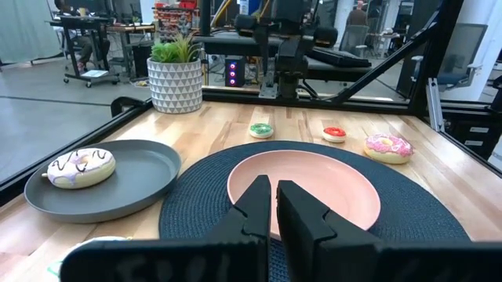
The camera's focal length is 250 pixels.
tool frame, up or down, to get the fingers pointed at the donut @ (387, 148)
Down

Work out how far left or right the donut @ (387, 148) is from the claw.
Right: 24.4 cm

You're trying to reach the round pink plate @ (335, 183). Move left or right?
Right

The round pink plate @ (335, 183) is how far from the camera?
38.2 cm

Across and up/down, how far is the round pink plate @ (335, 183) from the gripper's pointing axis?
Right: 11.3 cm / down: 13.2 cm

